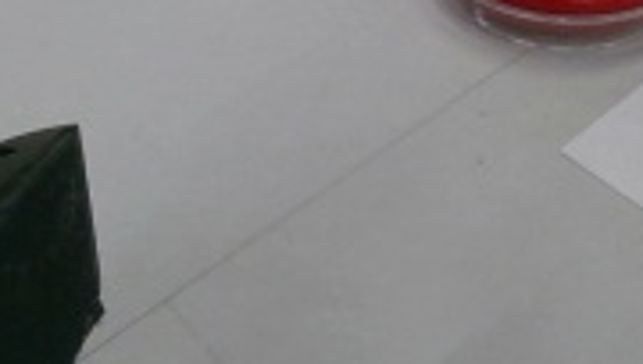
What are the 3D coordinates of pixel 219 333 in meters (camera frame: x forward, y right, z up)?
(0.169, -0.022, -0.033)

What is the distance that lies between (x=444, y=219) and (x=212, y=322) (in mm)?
59

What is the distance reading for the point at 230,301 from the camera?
0.173 meters

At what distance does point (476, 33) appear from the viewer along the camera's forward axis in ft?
0.741

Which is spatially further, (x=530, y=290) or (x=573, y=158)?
(x=573, y=158)

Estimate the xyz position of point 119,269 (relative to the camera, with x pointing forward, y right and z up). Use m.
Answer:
(0.181, -0.047, -0.021)

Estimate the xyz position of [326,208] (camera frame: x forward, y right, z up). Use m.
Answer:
(0.188, 0.002, -0.007)

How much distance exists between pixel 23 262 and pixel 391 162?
0.415 feet

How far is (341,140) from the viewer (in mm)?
203

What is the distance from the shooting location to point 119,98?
0.721ft

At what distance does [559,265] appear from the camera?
173 mm

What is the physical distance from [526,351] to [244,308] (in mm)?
62

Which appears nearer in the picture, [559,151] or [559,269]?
[559,269]

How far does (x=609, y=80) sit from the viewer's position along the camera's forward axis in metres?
0.210

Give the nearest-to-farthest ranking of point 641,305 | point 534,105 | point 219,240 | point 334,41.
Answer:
point 641,305 < point 219,240 < point 534,105 < point 334,41

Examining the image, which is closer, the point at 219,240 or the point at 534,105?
the point at 219,240

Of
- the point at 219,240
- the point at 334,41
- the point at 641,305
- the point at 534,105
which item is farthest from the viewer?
the point at 334,41

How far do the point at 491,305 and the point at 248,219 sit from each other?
0.061 meters

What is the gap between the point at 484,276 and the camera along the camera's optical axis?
17.3cm

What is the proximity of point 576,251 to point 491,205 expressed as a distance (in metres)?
0.023

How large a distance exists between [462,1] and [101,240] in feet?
0.402

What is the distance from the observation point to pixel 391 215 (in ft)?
0.610

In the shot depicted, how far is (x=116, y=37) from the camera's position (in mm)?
237
